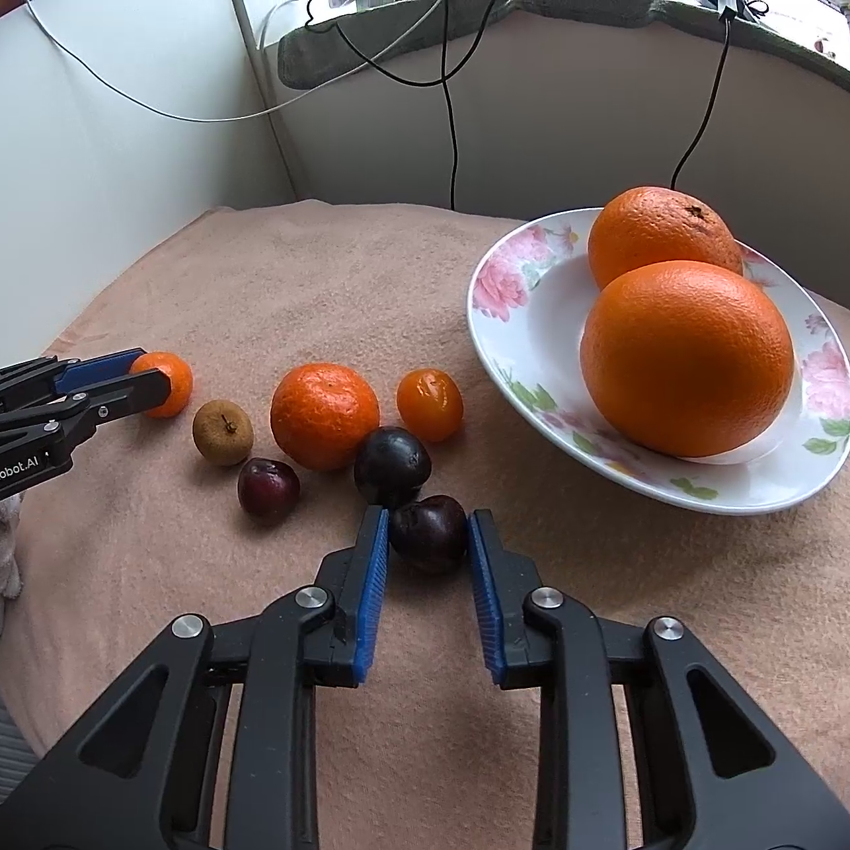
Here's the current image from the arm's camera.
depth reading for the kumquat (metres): 0.142
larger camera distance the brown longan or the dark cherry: brown longan
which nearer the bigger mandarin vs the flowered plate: bigger mandarin
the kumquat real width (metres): 0.023
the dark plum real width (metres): 0.024
